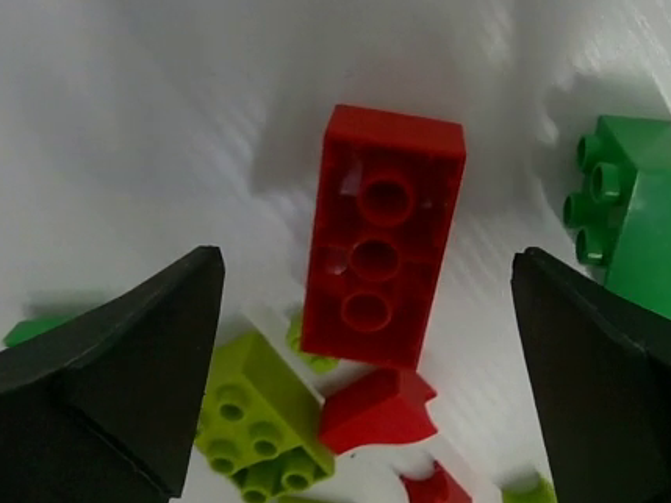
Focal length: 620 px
If a bug swapped left and right in a detector, which object would it wrongly call the left one, the green brick at (648, 208) or the upside-down red brick at (382, 231)?
[A] the green brick [B] the upside-down red brick
[A] the green brick
To set a block down between the yellow-green brick at (258, 422) and the green brick at (648, 208) in the image, which side of the green brick at (648, 208) should it go on, right or left?
[A] right [B] left
[B] left
Between the claim that the upside-down red brick at (382, 231) is further left than the yellow-green brick at (258, 422) and the claim that the yellow-green brick at (258, 422) is further left than the upside-down red brick at (382, 231), which is mistaken, the second claim or the first claim?
[A] the second claim [B] the first claim
[B] the first claim
Measuring in pixels up from the bottom edge of the photo, is the upside-down red brick at (382, 231) at a greater height than the yellow-green brick at (258, 422)?
[A] yes [B] no
[A] yes
